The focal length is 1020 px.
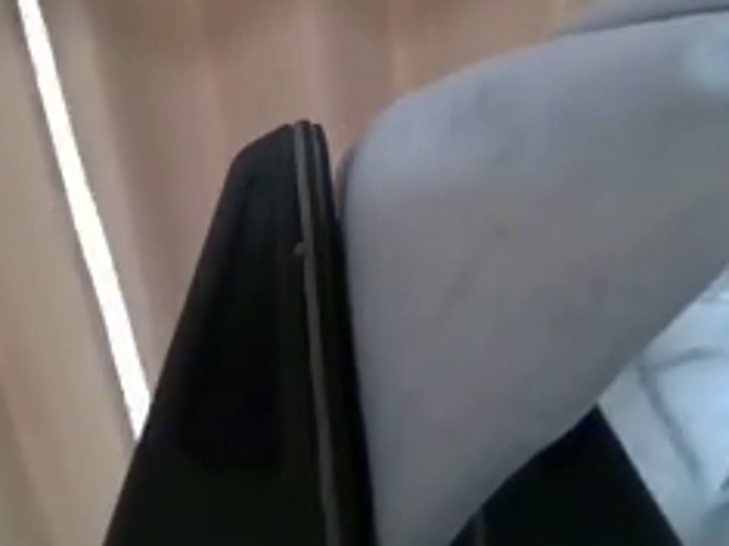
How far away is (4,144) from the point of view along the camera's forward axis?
64.9cm

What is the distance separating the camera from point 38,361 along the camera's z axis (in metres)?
0.787

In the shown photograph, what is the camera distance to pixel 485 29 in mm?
710

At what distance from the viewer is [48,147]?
65.9 cm

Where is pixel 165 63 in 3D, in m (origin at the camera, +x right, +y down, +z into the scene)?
(-0.131, -0.137, 0.638)

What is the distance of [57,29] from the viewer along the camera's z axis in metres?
0.601

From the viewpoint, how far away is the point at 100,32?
608mm

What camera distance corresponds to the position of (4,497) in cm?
87.9

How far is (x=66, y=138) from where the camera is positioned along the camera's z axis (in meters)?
0.654

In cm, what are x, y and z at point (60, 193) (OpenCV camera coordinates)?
(-21.4, -5.5, 68.0)

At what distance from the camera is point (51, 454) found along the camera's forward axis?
0.857 meters

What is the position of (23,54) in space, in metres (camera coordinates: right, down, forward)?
(-0.219, -0.140, 0.615)
